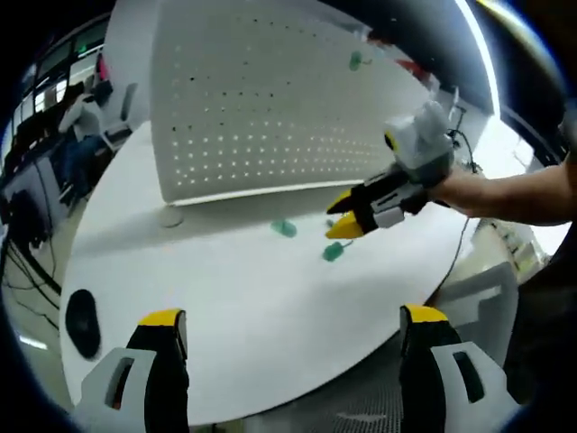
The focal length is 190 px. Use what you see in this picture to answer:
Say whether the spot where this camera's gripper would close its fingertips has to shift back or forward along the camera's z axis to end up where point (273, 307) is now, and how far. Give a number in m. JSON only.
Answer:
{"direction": "forward", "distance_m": 0.108}

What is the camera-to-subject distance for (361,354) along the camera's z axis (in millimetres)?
198

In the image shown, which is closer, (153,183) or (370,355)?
(370,355)

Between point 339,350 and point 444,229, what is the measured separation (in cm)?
54.6

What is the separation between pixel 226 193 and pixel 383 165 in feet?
1.56

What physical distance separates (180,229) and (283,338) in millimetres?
236

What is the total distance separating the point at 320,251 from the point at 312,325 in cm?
13.2

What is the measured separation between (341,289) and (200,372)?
0.747ft

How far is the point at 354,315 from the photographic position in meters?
0.24

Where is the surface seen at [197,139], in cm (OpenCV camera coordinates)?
(-14.9, -13.0, 26.1)

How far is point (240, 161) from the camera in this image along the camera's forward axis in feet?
1.08

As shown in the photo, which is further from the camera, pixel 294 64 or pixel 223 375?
pixel 294 64

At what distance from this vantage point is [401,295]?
0.28 meters

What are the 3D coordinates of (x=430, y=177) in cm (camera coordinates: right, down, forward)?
(14.6, -4.5, 15.8)

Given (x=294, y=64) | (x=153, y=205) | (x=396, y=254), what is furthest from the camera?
(x=396, y=254)

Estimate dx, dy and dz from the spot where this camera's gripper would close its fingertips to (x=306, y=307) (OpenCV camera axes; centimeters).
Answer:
(2.4, 6.7, 11.7)

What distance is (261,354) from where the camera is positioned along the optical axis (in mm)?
183

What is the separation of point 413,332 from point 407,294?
0.893 feet

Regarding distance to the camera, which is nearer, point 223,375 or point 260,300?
point 223,375

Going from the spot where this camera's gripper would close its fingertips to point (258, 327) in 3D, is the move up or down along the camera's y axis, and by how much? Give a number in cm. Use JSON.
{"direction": "down", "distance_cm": 8.1}

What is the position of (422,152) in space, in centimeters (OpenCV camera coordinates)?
(12.7, -6.5, 14.5)

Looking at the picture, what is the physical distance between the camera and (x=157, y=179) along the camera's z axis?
36.8 cm

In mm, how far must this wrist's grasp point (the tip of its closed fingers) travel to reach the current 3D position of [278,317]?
124

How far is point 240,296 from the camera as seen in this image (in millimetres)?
233

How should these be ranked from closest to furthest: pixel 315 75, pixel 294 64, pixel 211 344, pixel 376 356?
1. pixel 211 344
2. pixel 376 356
3. pixel 294 64
4. pixel 315 75

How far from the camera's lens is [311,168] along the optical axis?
0.42m

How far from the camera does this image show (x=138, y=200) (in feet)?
1.01
